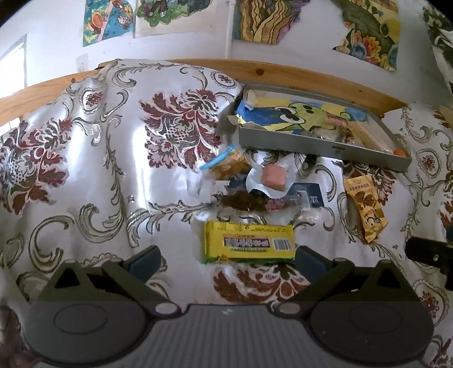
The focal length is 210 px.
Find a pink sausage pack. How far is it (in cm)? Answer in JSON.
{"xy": [273, 176], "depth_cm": 27.3}
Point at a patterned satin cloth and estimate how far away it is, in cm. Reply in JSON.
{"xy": [99, 169], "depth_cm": 24.9}
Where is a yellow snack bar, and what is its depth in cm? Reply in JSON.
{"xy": [249, 243], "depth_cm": 22.6}
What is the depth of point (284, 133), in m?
0.310
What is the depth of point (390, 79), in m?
0.445
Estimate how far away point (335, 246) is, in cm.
24.6
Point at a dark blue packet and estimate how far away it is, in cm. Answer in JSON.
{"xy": [311, 195], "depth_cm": 26.8}
